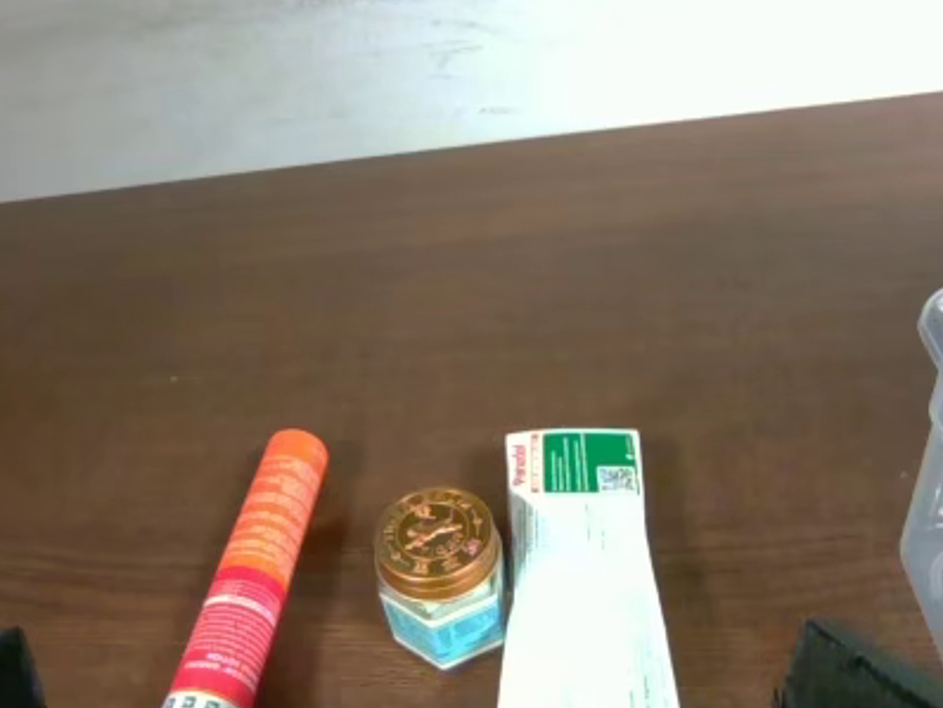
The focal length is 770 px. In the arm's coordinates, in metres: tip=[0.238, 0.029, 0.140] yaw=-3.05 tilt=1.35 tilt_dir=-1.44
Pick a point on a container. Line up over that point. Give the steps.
Container: at (441, 569)
Going straight down, the gripper lands: below the picture
Gap right in the picture ~ -0.009 m
Gap up in the picture ~ 0.097 m
Picture right, in the arm's axes = (cos(yaw), sin(yaw)) = (cos(-3.05), sin(-3.05)) = (-0.996, -0.091)
Picture up, in the arm's axes = (-sin(yaw), cos(yaw)) = (0.091, -0.996)
Move = gap right * picture right + gap up * picture up = -0.009 * (-0.996, -0.091) + 0.097 * (0.091, -0.996) = (0.018, -0.096) m
Goal = tip + move = (0.238, 0.029) + (0.018, -0.096) = (0.256, -0.067) m
Length of the move = sqrt(0.018**2 + (-0.096)**2) = 0.098 m
Lined up before moving (within 0.02 m)? 0.098 >= 0.02, so no
